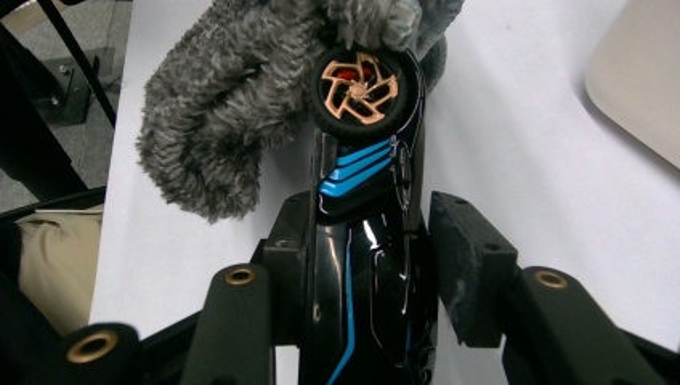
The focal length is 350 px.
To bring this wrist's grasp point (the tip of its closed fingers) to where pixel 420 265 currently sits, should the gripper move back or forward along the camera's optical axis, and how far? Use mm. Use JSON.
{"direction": "back", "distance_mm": 38}

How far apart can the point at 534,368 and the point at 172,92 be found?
9.9cm

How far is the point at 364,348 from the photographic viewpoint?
69 mm

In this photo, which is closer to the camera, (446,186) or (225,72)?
(225,72)

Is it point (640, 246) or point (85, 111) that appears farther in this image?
point (85, 111)

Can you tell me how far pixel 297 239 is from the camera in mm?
72

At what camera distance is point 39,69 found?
1.039 m

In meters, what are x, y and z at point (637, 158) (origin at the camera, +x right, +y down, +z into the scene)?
(0.159, -0.018, 0.185)

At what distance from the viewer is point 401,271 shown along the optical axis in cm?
7.0

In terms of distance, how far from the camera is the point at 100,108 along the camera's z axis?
1094mm

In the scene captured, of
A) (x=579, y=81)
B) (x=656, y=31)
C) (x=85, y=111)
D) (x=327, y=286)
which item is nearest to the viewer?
(x=327, y=286)

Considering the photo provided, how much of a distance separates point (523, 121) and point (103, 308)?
23.0 centimetres

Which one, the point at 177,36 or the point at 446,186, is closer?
the point at 446,186

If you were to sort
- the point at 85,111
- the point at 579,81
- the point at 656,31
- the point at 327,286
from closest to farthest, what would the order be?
the point at 327,286, the point at 656,31, the point at 579,81, the point at 85,111

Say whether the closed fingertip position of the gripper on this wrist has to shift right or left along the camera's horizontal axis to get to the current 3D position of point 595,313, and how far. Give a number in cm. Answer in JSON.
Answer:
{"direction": "right", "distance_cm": 3.3}

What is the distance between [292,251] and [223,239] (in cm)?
10.6

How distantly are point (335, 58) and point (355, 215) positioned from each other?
0.032 meters

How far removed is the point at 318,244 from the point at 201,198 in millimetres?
46

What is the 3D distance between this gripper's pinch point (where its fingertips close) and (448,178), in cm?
8.3

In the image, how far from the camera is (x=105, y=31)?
1281 millimetres

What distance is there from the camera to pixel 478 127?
0.642 ft

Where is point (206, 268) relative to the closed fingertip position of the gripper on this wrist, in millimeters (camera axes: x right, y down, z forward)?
(-69, 28, 44)

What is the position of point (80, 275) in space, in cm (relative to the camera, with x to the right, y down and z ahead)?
(-18.8, 6.0, 25.1)

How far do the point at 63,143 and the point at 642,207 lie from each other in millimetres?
1303

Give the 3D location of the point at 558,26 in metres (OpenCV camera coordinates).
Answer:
(0.150, -0.114, 0.237)

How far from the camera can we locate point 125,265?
0.515ft

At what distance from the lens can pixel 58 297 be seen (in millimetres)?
247
